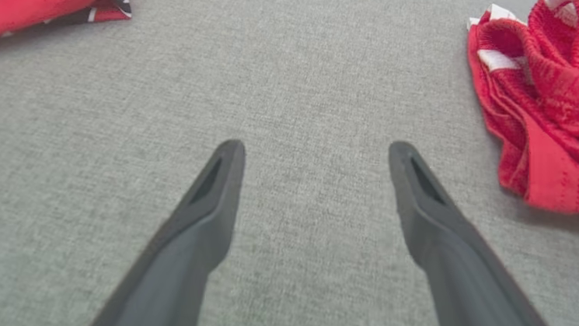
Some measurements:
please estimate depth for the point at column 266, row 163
6.7in.

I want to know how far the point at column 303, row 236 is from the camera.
6.0in.

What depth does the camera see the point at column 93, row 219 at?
6.1in.

